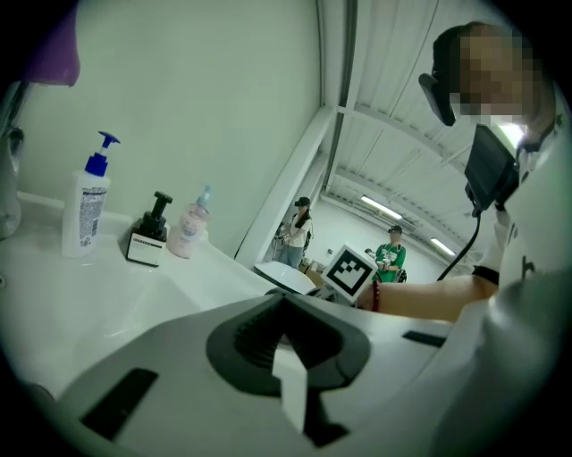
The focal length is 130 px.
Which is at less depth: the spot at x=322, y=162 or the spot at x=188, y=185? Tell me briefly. I'd say the spot at x=188, y=185.
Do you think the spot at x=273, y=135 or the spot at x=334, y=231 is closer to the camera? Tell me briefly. The closer one is the spot at x=273, y=135.
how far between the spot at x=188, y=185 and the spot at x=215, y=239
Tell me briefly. Somewhere around 45cm.
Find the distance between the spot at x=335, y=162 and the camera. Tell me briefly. I'd say 242cm.
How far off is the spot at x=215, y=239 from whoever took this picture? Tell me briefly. Estimated at 83cm.
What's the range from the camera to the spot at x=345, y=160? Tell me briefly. Somewhere near 246cm.
